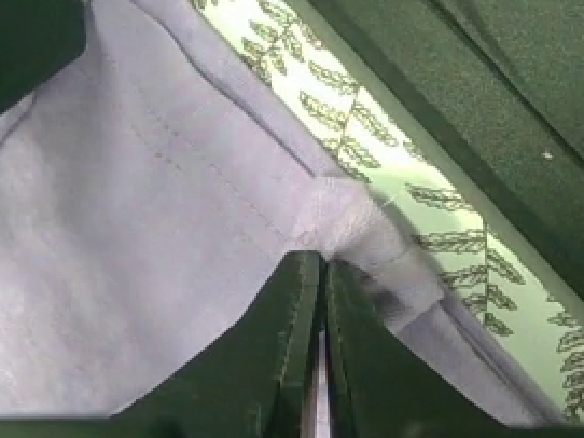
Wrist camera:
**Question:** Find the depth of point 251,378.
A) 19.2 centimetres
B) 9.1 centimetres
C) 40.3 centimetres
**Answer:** B) 9.1 centimetres

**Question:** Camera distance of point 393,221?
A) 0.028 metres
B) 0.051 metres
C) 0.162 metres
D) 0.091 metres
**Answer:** C) 0.162 metres

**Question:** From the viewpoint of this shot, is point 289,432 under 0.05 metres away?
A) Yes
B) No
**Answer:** B) No

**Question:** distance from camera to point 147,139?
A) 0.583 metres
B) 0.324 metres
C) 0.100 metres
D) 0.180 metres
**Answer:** D) 0.180 metres

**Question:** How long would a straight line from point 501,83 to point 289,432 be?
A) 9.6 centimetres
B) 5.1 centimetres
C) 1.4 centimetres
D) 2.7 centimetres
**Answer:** A) 9.6 centimetres

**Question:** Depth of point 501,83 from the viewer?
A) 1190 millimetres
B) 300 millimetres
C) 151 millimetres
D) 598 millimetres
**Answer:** C) 151 millimetres

